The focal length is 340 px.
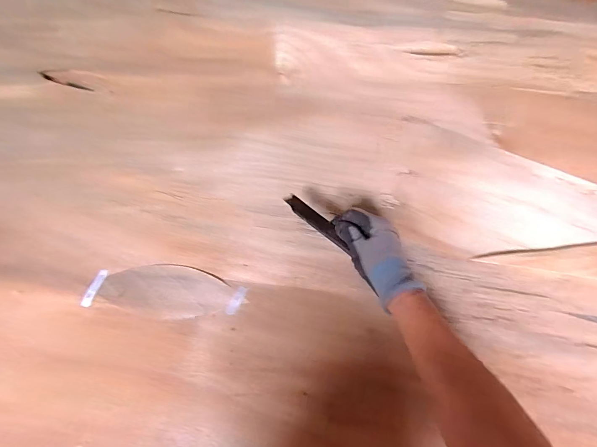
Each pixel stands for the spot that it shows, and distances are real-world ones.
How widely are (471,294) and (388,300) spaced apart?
0.173 m

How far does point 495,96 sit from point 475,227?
318mm

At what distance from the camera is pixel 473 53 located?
69.7cm

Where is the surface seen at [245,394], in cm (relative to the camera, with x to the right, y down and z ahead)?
(-6.7, 22.0, 43.5)

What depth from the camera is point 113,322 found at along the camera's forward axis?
47.7 cm

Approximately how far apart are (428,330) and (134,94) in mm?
668

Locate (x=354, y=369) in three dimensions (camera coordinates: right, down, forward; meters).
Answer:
(0.079, 0.201, 0.457)

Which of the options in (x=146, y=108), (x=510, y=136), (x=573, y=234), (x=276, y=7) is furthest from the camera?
(x=276, y=7)

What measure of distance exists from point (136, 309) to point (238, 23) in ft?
2.335

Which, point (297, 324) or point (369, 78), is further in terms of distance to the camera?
point (369, 78)

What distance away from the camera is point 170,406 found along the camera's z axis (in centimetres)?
42.4

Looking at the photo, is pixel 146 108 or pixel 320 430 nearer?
pixel 320 430

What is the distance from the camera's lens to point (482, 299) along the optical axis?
46.3 centimetres

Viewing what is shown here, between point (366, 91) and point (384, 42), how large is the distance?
14.0 centimetres

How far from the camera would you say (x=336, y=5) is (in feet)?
2.924

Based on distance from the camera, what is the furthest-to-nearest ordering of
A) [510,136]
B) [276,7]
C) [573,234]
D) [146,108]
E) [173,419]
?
[276,7], [146,108], [510,136], [573,234], [173,419]

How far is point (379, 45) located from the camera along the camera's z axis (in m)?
0.733

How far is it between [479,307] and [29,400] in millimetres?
612

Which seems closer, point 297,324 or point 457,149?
point 297,324

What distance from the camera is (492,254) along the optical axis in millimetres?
494

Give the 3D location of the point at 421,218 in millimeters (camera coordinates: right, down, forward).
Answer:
(205, -8, 543)

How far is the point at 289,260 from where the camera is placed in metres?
0.519

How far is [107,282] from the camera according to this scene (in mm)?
513
